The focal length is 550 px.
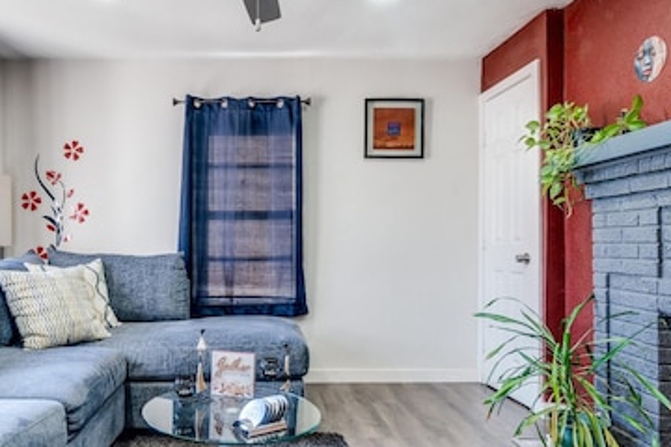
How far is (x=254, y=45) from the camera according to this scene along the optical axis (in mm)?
3731

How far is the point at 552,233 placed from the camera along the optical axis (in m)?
3.35

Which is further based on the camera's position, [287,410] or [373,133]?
[373,133]

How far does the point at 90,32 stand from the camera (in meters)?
3.35

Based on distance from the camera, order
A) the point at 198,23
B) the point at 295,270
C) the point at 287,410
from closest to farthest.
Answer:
1. the point at 287,410
2. the point at 198,23
3. the point at 295,270

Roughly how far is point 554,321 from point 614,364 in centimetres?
63

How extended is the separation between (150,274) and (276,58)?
1.78m

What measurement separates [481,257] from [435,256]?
0.32 meters

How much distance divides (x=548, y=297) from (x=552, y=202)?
0.53 meters

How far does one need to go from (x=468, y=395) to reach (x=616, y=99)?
196 cm

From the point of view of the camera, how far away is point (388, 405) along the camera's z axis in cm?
348

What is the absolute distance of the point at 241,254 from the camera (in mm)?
3857

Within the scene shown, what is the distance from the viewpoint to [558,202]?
10.1 feet

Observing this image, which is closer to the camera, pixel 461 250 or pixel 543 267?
pixel 543 267

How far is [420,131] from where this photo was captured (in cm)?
418

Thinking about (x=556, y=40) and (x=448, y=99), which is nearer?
(x=556, y=40)

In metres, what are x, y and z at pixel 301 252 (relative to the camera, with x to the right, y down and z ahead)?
(-0.26, 0.21, 3.93)

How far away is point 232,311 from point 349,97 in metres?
1.76

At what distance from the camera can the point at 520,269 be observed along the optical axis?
11.9 feet

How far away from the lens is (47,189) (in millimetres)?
3784

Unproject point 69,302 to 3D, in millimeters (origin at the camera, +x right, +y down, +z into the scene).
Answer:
(-1404, 418, 2730)

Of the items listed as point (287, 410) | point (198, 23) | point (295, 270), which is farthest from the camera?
point (295, 270)

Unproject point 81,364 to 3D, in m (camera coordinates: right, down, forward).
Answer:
(-1.10, 0.61, 2.23)
